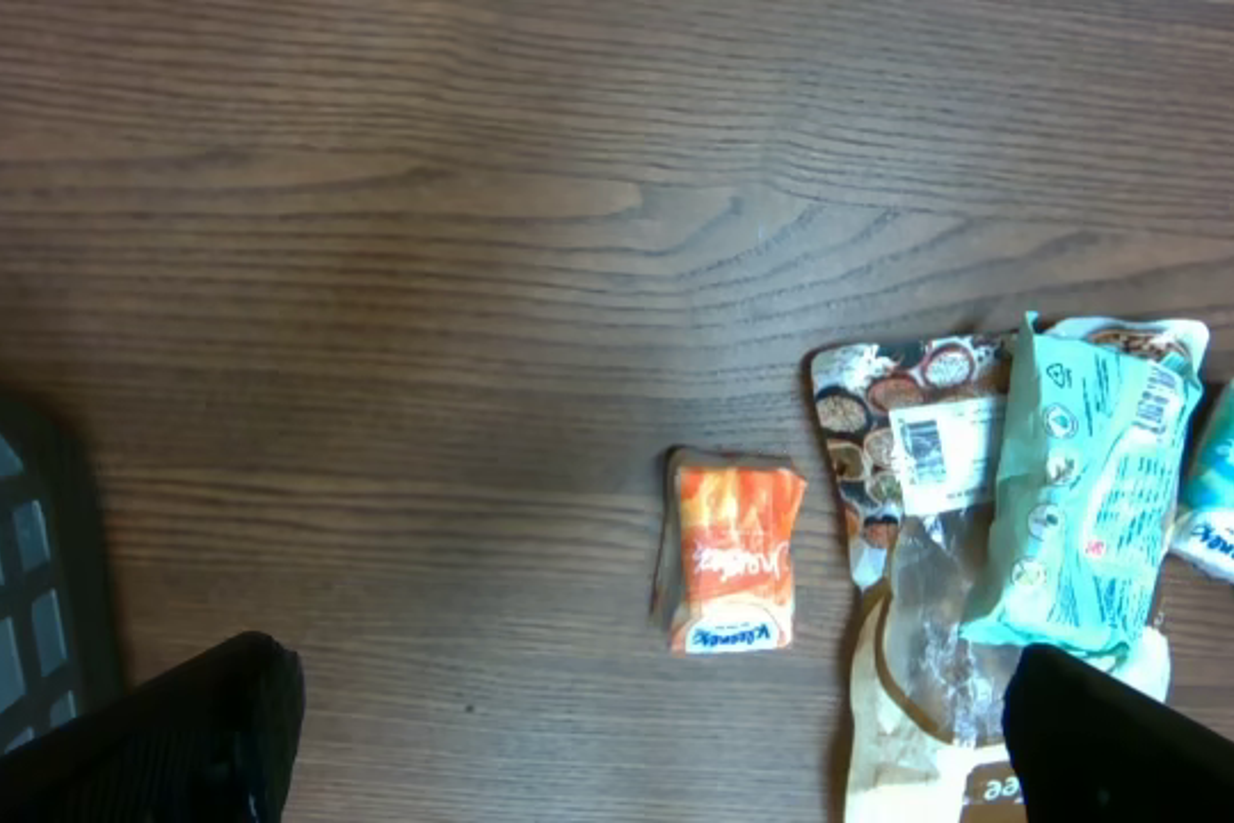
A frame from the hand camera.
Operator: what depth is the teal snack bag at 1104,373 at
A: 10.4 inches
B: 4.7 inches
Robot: A
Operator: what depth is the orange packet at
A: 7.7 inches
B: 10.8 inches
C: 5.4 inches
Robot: B
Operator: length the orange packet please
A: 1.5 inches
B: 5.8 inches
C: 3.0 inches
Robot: C
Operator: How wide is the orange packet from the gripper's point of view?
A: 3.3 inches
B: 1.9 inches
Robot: B
